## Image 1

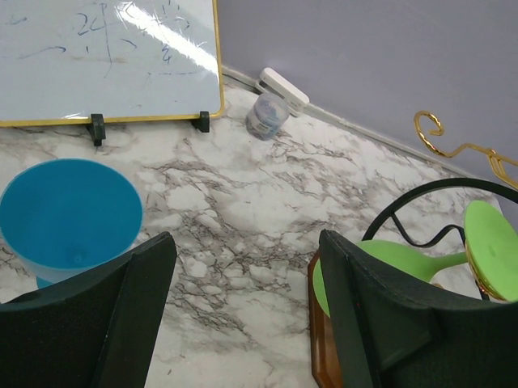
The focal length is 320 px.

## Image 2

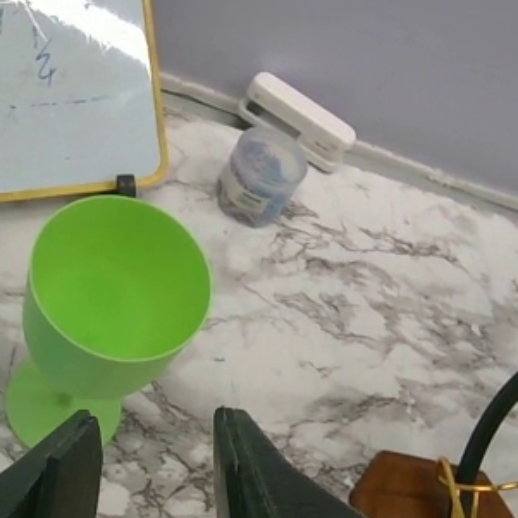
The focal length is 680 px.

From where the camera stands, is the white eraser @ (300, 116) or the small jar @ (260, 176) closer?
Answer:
The small jar
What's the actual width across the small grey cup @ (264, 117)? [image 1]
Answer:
About 5.5 cm
